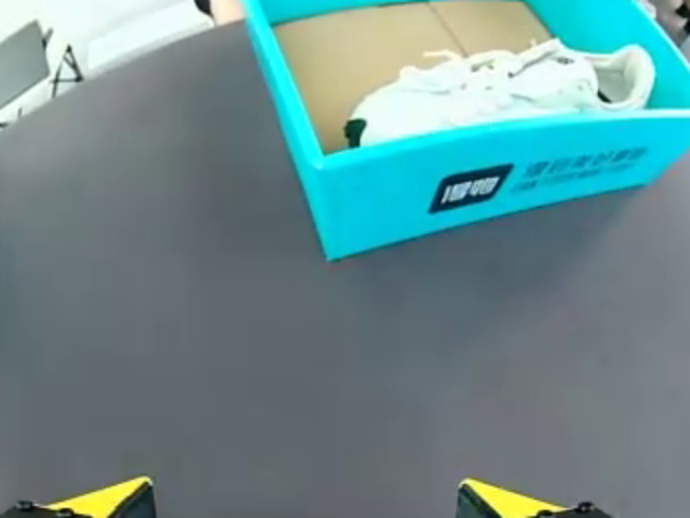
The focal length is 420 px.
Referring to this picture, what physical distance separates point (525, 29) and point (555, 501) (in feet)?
1.691

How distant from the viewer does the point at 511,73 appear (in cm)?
30.6

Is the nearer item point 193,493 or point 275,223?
point 193,493

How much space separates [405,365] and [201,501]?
0.194 metres

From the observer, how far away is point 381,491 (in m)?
0.280

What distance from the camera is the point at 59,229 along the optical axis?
354mm

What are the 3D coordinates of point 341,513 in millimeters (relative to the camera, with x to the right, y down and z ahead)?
(0, 188, 274)

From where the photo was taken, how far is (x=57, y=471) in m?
0.276

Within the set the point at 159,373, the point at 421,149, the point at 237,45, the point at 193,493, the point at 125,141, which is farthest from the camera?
the point at 237,45

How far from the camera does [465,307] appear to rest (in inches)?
12.89

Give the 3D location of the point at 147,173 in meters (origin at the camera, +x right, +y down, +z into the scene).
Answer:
(-0.187, -0.090, 0.372)

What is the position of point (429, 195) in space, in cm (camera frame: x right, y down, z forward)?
(5.5, -4.3, 27.2)

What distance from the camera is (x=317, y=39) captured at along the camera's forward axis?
16.49 inches

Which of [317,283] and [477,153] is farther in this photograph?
[317,283]

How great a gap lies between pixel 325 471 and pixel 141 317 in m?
0.198

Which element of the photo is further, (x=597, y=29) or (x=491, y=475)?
(x=597, y=29)

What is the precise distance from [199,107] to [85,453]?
1.147ft

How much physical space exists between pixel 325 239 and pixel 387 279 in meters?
0.062

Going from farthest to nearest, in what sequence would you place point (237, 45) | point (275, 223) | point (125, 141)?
point (237, 45) → point (125, 141) → point (275, 223)

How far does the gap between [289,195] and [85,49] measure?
1940 millimetres

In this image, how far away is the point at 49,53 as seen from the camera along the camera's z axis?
3.345 feet

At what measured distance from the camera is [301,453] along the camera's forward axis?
0.289 metres

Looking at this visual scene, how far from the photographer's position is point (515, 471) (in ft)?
0.931
